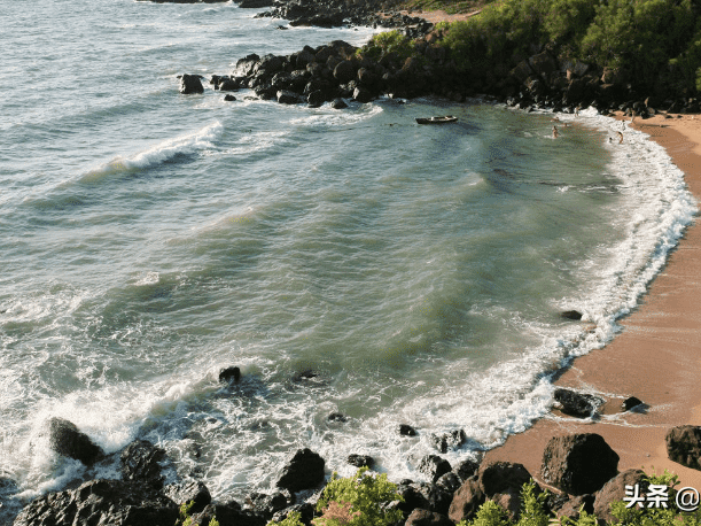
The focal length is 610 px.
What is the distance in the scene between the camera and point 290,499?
50.8 feet

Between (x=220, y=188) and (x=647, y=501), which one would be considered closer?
(x=647, y=501)

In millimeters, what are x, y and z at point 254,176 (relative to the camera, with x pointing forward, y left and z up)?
(37819, 5998, 5388)

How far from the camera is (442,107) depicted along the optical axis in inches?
2106

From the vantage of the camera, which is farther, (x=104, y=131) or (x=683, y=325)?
(x=104, y=131)

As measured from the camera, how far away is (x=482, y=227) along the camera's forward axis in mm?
30095

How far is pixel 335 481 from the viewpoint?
40.0ft

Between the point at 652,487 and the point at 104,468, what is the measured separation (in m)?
13.8

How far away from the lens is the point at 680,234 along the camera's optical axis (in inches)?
1140

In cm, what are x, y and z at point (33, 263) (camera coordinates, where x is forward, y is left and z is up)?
(2707, 1414, -2)

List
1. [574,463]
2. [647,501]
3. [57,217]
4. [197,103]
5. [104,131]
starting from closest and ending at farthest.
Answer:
[647,501], [574,463], [57,217], [104,131], [197,103]

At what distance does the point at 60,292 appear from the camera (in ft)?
81.8

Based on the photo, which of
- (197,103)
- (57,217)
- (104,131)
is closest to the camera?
(57,217)

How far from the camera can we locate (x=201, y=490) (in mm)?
15480

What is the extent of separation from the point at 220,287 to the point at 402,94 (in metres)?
36.7

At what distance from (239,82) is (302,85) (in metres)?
6.92

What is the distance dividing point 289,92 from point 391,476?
4584 cm

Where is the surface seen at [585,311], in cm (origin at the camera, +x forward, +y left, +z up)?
(2316, -891, -185)

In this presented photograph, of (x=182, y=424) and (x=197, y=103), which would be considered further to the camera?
(x=197, y=103)

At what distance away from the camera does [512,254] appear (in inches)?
1082

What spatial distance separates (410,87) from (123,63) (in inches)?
1298

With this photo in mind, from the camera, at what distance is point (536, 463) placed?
16549 millimetres

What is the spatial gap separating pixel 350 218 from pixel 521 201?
31.0 feet
